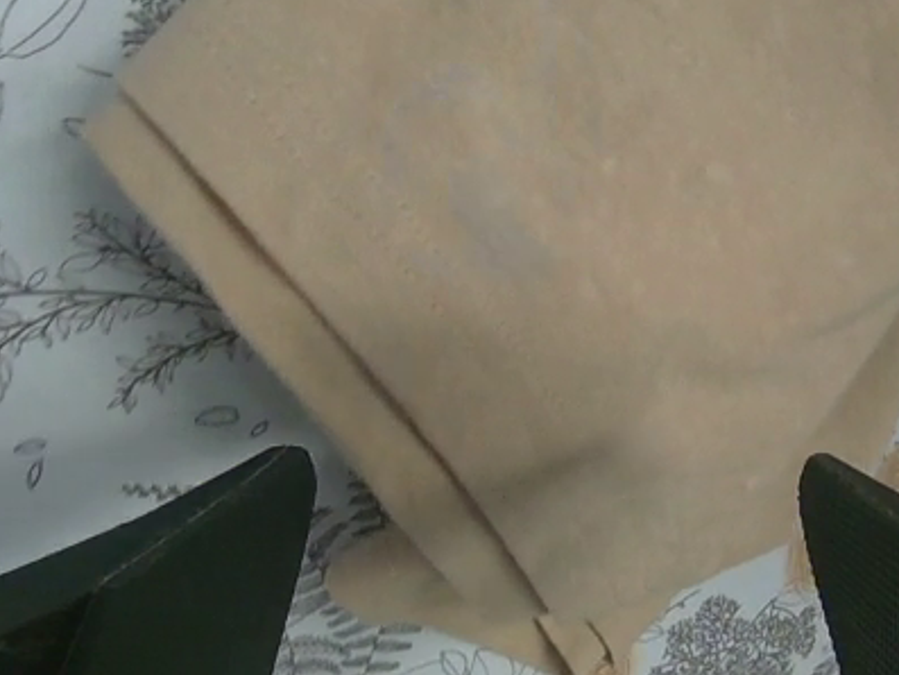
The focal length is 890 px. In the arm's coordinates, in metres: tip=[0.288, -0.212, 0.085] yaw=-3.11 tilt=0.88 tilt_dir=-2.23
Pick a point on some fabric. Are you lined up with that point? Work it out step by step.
Fabric: at (678, 121)
Going straight down, the gripper lands at: (508, 449)
Gap right in the picture ~ 0.037 m
Gap up in the picture ~ 0.057 m
Picture right, in the arm's axes = (cos(yaw), sin(yaw)) = (cos(-3.11), sin(-3.11)) = (-1.000, -0.032)
Picture up, in the arm's axes = (-sin(yaw), cos(yaw)) = (0.032, -1.000)
Move = gap right * picture right + gap up * picture up = 0.037 * (-1.000, -0.032) + 0.057 * (0.032, -1.000) = (-0.035, -0.058) m
New position = tip + move = (0.288, -0.212) + (-0.035, -0.058) = (0.253, -0.270) m
Distance to move = sqrt((-0.035)**2 + (-0.058)**2) = 0.068 m
Lined up (within 0.02 m)? 0.068 >= 0.02, so no
